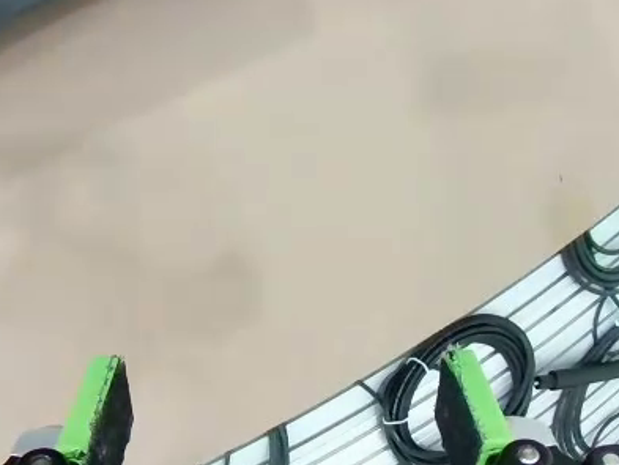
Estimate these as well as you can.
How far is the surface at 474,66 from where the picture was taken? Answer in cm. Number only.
34.8
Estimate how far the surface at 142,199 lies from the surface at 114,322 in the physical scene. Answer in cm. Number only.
7.6
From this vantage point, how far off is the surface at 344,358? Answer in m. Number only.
0.363
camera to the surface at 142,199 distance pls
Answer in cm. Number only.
30.9
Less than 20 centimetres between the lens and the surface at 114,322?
No.
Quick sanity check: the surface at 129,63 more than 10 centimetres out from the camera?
Yes.
